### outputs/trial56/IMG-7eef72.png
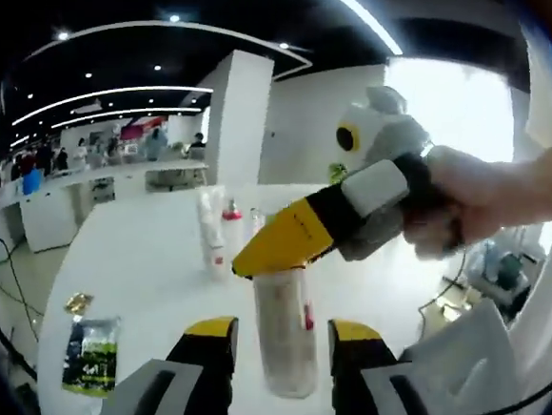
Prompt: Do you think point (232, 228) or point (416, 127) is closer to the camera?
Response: point (416, 127)

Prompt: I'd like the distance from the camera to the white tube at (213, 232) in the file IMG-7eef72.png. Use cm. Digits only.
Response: 35.5

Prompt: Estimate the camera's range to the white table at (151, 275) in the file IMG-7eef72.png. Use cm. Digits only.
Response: 36.0

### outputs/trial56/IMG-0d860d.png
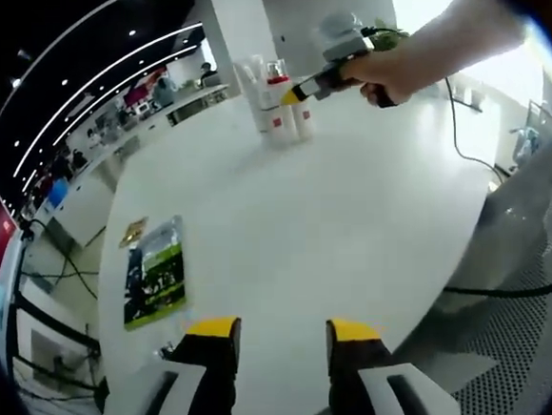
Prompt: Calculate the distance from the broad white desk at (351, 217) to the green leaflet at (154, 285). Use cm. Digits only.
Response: 25.5

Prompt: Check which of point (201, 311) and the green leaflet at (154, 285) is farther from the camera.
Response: green leaflet at (154, 285)

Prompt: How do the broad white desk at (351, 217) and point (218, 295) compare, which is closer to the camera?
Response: point (218, 295)

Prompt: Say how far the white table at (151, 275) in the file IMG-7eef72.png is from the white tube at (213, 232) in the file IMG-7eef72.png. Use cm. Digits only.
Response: 18.5

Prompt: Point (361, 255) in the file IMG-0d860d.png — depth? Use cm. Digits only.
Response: 17.7

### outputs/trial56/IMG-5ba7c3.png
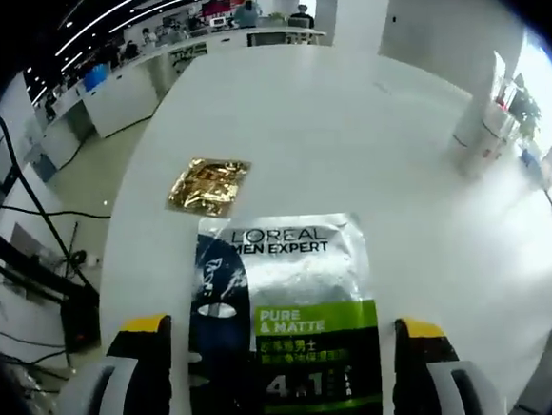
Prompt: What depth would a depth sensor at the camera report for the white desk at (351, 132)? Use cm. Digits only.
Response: 22.2

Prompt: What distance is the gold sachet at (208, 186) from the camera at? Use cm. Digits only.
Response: 17.5

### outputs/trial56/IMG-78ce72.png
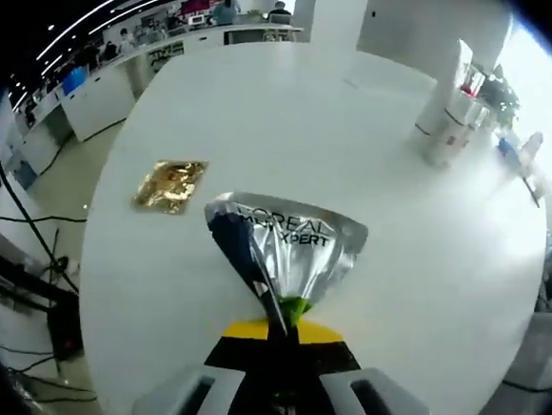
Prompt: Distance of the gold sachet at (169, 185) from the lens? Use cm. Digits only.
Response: 17.9

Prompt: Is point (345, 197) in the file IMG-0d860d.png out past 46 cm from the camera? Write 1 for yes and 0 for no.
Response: 0

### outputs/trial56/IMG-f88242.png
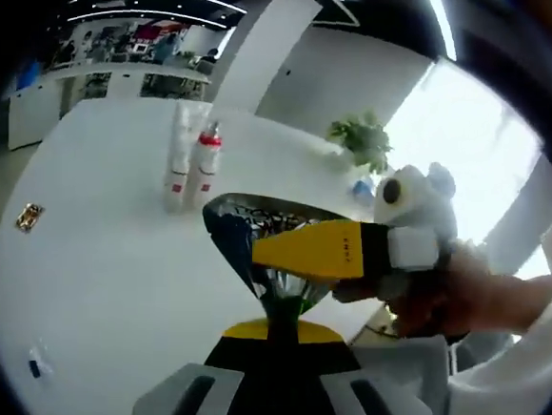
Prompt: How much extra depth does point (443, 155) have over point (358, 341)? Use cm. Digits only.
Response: 141.2

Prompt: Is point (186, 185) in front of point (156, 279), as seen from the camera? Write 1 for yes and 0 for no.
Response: 0

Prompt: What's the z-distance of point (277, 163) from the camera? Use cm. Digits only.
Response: 69.8

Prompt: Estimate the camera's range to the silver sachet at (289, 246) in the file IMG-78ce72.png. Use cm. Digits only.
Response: 10.6

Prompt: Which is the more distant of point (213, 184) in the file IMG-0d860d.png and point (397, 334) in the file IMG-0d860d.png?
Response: point (213, 184) in the file IMG-0d860d.png

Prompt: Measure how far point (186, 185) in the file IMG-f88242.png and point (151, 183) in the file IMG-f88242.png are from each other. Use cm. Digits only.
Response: 9.5

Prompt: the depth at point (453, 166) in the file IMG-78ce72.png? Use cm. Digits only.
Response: 23.1

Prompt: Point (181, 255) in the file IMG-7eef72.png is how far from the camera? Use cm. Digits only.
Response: 44.8

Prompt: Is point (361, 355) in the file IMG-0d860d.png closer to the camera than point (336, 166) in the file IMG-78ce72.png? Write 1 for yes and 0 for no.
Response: 1

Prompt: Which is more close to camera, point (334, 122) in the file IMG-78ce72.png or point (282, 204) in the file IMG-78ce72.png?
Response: point (282, 204) in the file IMG-78ce72.png

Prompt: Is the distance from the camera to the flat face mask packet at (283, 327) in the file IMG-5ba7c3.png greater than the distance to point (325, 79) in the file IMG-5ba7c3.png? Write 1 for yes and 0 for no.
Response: 0

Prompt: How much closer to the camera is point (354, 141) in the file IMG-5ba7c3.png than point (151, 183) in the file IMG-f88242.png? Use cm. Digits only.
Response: 14.3

